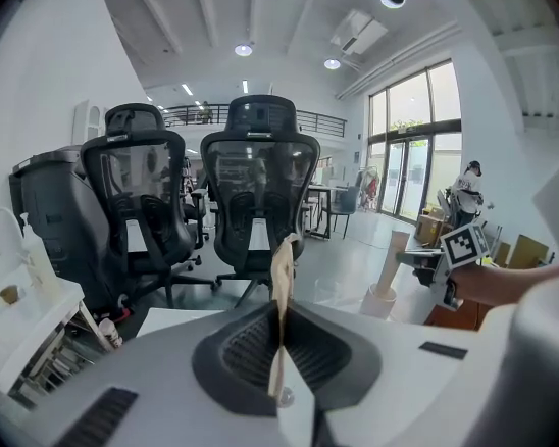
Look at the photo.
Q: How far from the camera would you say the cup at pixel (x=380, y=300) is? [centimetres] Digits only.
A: 32.6
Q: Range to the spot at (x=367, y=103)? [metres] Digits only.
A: 4.118
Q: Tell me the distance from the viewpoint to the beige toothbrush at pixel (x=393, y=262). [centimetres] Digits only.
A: 33.1
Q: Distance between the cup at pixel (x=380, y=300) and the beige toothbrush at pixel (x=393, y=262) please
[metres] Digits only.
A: 0.101
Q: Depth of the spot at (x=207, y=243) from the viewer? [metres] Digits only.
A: 1.821
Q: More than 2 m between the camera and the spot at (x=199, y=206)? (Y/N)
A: N
